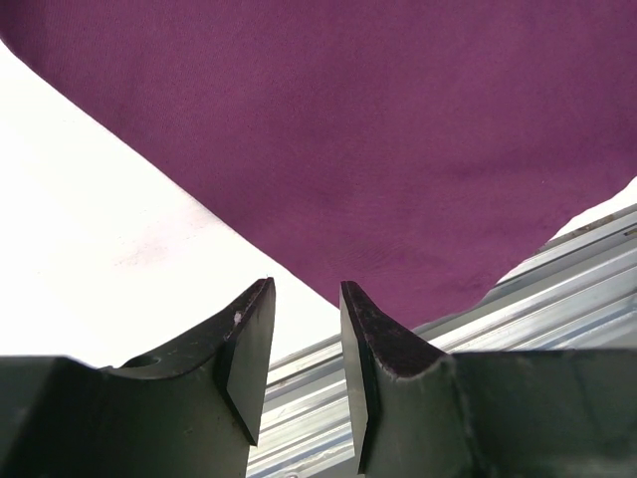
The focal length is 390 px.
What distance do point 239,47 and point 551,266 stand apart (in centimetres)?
24.2

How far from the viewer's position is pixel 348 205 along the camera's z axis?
0.197 metres

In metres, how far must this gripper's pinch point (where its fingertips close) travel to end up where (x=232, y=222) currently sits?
0.059

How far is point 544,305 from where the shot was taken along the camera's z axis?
281mm

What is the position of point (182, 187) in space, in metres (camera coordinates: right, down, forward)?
(-0.062, -0.025, 0.173)

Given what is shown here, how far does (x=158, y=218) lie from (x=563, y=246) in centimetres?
25.3

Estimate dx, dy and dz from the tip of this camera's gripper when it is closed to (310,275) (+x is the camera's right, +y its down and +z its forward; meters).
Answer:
(0.000, 0.001, 0.064)

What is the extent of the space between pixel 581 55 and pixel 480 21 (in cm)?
5.9

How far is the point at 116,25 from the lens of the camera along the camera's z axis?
13.8cm

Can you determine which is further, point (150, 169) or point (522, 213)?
point (522, 213)

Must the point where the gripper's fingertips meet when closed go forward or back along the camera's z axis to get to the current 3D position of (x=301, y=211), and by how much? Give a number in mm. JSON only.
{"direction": "forward", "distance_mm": 43}

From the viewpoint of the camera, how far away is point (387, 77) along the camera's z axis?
0.556 feet

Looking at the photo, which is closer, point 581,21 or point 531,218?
point 581,21

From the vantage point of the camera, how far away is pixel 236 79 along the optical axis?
0.512 ft

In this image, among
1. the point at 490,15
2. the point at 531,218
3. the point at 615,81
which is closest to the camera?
the point at 490,15

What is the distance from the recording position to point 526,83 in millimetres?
185

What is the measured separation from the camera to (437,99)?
17.9cm

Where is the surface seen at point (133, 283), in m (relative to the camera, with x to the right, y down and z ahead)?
(-0.093, 0.019, 0.191)

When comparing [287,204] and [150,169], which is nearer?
[150,169]

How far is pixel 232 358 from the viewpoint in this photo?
0.291 ft

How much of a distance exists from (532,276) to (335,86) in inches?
7.67

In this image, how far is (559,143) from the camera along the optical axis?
205 mm

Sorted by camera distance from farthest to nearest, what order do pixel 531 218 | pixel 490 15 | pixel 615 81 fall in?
pixel 531 218 > pixel 615 81 > pixel 490 15

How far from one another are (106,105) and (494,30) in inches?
6.52

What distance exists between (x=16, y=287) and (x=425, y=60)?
211mm

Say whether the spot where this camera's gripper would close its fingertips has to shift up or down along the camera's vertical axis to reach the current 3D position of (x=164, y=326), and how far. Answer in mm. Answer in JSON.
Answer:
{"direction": "down", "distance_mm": 27}

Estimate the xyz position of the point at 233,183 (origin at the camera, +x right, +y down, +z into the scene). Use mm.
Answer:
(-40, -28, 177)
